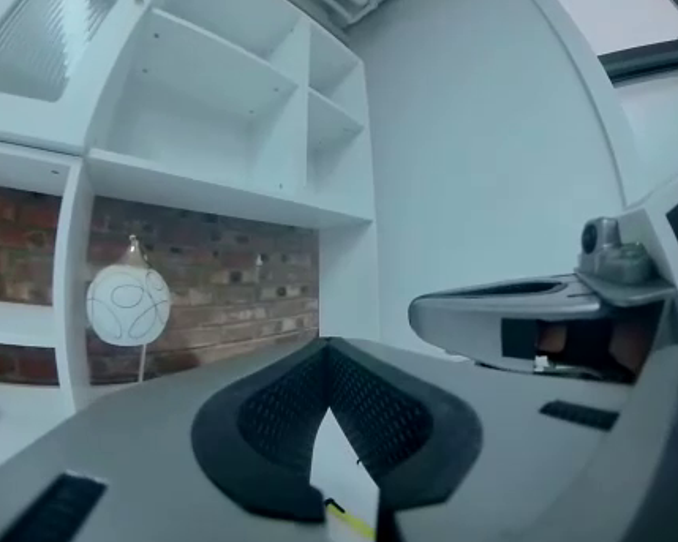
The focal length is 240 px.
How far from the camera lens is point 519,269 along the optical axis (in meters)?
0.726

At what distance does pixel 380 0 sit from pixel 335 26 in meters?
0.343

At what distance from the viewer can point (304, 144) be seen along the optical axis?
1.654ft

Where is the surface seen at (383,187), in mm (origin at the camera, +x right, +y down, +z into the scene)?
(210, -383, 1051)

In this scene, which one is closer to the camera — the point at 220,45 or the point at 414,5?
the point at 220,45

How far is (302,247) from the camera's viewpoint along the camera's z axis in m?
0.893

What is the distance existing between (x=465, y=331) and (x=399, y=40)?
1.501 metres

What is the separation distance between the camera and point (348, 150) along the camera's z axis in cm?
74.1

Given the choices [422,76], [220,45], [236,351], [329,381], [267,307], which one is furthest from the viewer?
[422,76]

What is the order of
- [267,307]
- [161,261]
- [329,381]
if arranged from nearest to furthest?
1. [329,381]
2. [161,261]
3. [267,307]

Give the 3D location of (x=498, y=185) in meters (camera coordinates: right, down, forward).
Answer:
(0.584, -0.283, 0.742)

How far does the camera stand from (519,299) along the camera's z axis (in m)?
0.102

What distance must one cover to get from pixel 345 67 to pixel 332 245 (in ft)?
2.278

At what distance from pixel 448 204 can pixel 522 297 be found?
883 mm

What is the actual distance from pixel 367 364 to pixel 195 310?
66.5 centimetres

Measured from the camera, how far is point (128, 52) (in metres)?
0.216

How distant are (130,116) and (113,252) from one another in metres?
0.340

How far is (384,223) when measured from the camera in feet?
3.474

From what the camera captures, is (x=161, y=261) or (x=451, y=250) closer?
(x=161, y=261)

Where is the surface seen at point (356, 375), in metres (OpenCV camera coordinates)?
(0.007, 0.040, 0.092)

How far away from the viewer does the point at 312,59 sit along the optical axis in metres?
0.650

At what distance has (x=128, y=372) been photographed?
47.4cm
